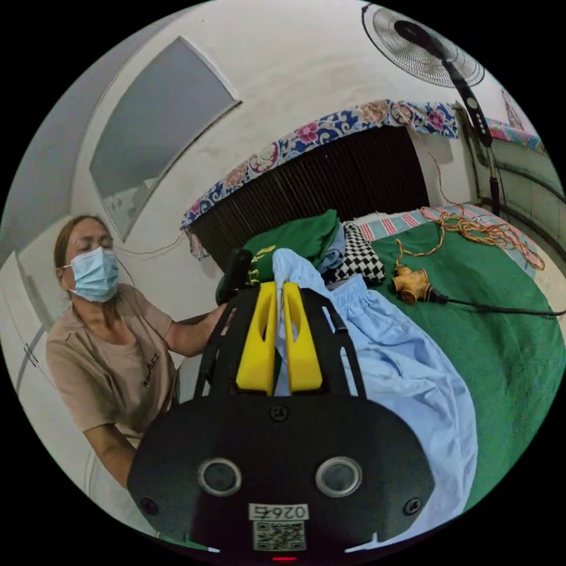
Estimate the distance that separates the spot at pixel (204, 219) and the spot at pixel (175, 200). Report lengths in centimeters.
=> About 43.9 cm.
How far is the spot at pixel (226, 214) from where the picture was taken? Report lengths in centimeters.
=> About 105.7 cm.
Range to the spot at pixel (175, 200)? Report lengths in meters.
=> About 1.168 m.
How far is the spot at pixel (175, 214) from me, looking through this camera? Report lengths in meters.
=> About 1.243 m.
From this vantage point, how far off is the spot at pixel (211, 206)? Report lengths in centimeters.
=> About 103.4 cm.
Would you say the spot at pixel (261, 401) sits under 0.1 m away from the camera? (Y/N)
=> Y.
